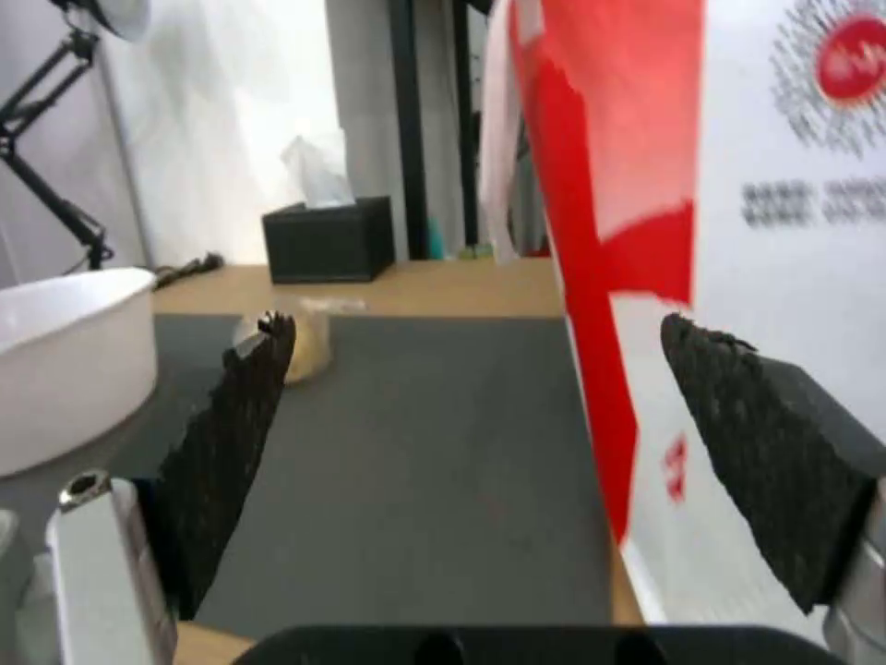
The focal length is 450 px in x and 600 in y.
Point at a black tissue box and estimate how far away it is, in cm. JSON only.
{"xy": [342, 243], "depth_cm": 77.1}
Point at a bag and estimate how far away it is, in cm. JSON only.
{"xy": [709, 132], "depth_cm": 18.0}
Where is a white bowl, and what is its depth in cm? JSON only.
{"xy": [78, 347], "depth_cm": 39.9}
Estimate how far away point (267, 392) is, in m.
0.12
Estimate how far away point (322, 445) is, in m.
0.40
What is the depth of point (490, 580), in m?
0.28
